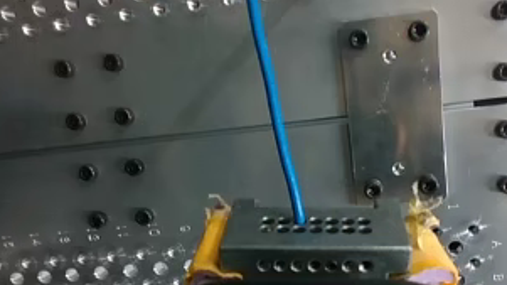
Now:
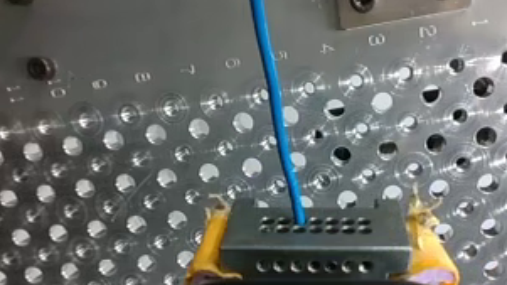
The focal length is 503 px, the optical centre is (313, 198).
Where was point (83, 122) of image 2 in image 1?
[169, 252]
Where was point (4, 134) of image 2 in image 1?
[110, 257]
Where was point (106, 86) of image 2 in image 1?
[188, 229]
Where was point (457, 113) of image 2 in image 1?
hidden
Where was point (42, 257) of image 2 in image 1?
out of view
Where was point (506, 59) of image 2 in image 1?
[471, 229]
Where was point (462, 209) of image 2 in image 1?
out of view
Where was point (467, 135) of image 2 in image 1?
hidden
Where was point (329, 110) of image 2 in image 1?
hidden
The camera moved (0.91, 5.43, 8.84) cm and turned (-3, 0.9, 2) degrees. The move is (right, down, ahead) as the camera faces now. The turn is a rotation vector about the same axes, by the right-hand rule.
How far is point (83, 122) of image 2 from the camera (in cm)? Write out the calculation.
Match in image 1: (169, 252)
Lens distortion: small
With the camera's turn undone = (169, 252) rotated by (3, -0.9, -2) degrees = (163, 231)
Disparity in y = 231 − 122 = 109 px
Pixels from centre = 231 − 198 = 33 px
Depth = (focal length × move down − pixels from centre × move ahead) ÷ disparity = (503 × 5.43 − 33 × 8.84) ÷ 109 = (2731.29 − 291.72) ÷ 109 = 2439.57 ÷ 109 = 22.4 cm
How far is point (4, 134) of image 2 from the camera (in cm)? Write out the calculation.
Match in image 1: (110, 257)
Lens distortion: small
With the camera's turn undone = (110, 257) rotated by (3, -0.9, -2) degrees = (104, 238)
Disparity in y = 238 − 134 = 104 px
Pixels from centre = 238 − 198 = 40 px
Depth = (focal length × move down − pixels from centre × move ahead) ÷ disparity = (503 × 5.43 − 40 × 8.84) ÷ 104 = (2731.29 − 353.6) ÷ 104 = 2377.69 ÷ 104 = 22.9 cm
